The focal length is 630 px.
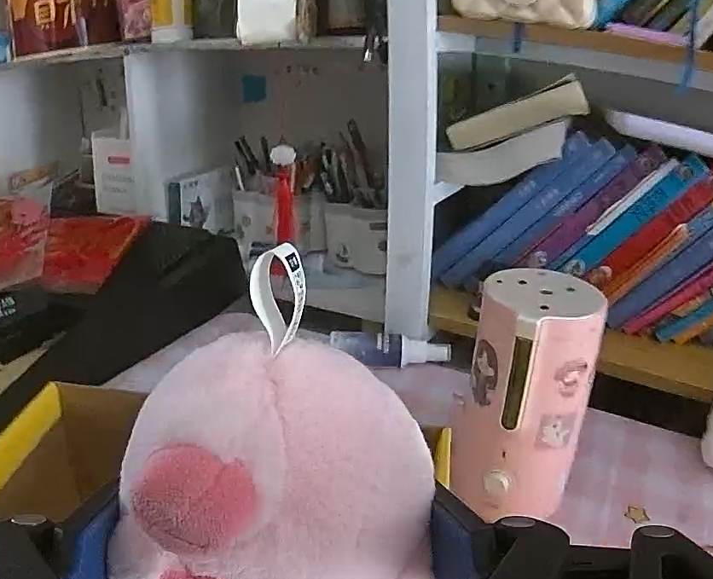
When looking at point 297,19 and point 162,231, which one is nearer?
point 297,19

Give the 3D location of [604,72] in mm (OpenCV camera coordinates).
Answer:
(254, -219, 585)

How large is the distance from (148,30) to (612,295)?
656 millimetres

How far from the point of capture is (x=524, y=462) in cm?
39.6

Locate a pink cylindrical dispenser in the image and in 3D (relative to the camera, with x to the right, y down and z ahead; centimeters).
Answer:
(529, 396), at (10.6, 6.3, 37.5)

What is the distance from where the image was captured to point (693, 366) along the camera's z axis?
1.844 ft

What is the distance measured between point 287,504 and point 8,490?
275 mm

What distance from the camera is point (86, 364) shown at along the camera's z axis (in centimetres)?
56.8

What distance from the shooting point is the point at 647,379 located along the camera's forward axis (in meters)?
0.554

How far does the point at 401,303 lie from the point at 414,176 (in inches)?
5.10

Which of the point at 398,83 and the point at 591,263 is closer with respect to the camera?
the point at 398,83

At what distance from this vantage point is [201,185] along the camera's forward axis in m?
0.891

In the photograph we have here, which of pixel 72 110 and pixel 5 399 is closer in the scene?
pixel 5 399

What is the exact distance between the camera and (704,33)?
0.483 meters

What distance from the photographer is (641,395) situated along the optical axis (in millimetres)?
569

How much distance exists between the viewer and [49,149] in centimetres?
109.3

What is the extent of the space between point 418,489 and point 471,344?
1.799ft

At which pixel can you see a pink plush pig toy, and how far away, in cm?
[277, 490], 10.2 cm

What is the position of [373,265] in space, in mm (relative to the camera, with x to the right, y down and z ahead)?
(22, -30, 812)
